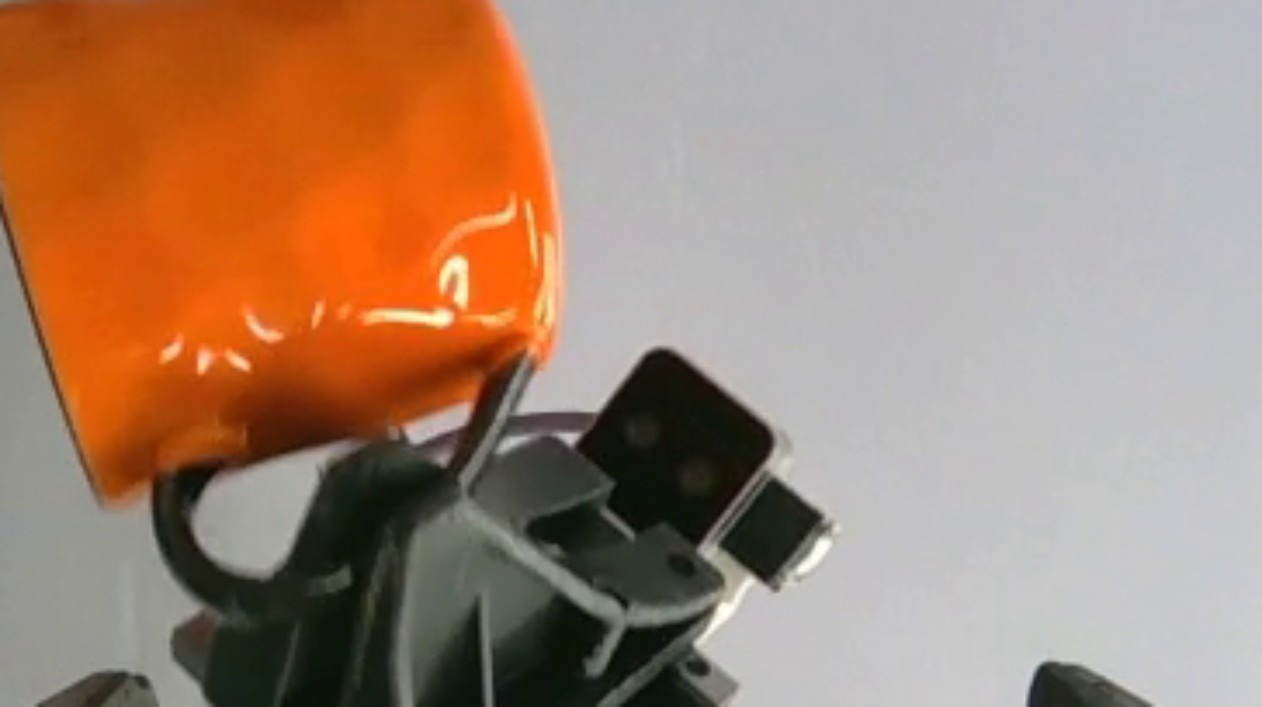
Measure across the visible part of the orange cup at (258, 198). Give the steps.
Actual size ~ 8.5 cm
Edge pixels: (20, 260), (540, 126)
Size in the image = sqrt((540 - 20)**2 + (260 - 126)**2) = 537 px
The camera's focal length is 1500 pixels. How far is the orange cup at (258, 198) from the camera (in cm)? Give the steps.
Distance from the camera = focal length * actual size / size in the image = 1500 * 8.5 / 537 = 23.7 cm
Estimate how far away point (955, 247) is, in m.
0.704
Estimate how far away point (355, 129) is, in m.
0.239
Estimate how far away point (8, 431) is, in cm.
68.8
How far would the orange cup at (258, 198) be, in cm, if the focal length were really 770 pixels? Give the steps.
Distance from the camera = focal length * actual size / size in the image = 770 * 8.5 / 537 = 12.2 cm
